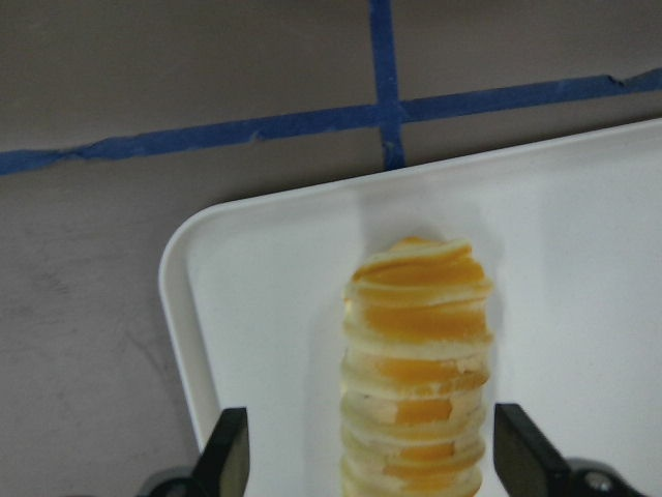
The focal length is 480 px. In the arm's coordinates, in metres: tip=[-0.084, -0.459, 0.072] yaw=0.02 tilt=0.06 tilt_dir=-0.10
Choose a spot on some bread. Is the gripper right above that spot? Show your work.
Bread: pixel (415, 325)
Spot straight below the gripper: (355, 373)
Error right in the picture ≈ 0.023 m
Error up in the picture ≈ 0.023 m
Picture right, in the arm's axes = (cos(yaw), sin(yaw)) = (cos(0.02), sin(0.02)) = (1.000, 0.020)
Picture up, in the arm's axes = (-sin(yaw), cos(yaw)) = (-0.020, 1.000)
Move = error right * picture right + error up * picture up = 0.023 * (1.000, 0.020) + 0.023 * (-0.020, 1.000) = (0.023, 0.023) m
Goal = tip + move = (-0.084, -0.459) + (0.023, 0.023) = (-0.061, -0.436) m
Length of the move = sqrt(0.023^2 + 0.023^2) = 0.033 m
Lined up (within 0.02 m)? 0.033 >= 0.02, so no
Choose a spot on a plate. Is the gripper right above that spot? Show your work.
Plate: pixel (560, 214)
Spot straight below the gripper: (355, 373)
Error right in the picture ≈ 0.102 m
Error up in the picture ≈ 0.064 m
Picture right, in the arm's axes = (cos(yaw), sin(yaw)) = (cos(0.02), sin(0.02)) = (1.000, 0.020)
Picture up, in the arm's axes = (-sin(yaw), cos(yaw)) = (-0.020, 1.000)
Move = error right * picture right + error up * picture up = 0.102 * (1.000, 0.020) + 0.064 * (-0.020, 1.000) = (0.101, 0.066) m
Goal = tip + move = (-0.084, -0.459) + (0.101, 0.066) = (0.017, -0.393) m
Length of the move = sqrt(0.101^2 + 0.066^2) = 0.121 m
Lined up (within 0.02 m)? 0.121 >= 0.02, so no
